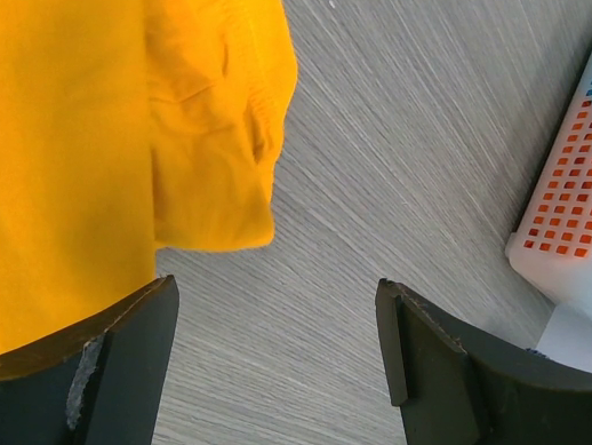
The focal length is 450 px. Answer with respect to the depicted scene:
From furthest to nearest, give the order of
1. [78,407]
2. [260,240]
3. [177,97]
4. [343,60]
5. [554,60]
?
1. [554,60]
2. [343,60]
3. [260,240]
4. [177,97]
5. [78,407]

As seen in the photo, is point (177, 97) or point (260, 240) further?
point (260, 240)

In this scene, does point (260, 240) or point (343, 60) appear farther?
point (343, 60)

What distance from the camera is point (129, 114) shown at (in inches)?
6.26

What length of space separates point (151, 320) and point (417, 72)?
0.22 metres

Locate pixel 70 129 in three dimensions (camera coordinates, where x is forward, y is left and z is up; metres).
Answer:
(0.145, 0.074, 0.030)

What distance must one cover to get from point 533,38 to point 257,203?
0.28 meters

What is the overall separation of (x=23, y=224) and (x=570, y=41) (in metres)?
0.42

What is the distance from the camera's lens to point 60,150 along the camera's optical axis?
14.4 cm

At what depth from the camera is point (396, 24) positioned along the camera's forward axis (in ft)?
0.82

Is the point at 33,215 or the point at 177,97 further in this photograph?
the point at 177,97

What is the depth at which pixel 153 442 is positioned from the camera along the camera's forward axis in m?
0.21

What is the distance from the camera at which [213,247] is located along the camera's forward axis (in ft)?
0.62

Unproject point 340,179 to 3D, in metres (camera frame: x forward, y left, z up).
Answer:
(0.248, -0.024, 0.024)

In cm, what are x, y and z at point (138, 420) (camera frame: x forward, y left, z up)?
(10.9, 4.0, -5.0)

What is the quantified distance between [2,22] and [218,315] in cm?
14.4

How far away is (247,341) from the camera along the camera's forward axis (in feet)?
0.76

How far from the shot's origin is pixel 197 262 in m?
0.20

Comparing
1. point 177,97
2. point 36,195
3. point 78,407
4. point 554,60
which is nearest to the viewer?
point 78,407

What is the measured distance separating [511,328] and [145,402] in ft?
1.30

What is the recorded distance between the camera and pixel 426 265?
1.035ft

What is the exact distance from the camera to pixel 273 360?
0.24 m

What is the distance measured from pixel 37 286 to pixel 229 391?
120 mm
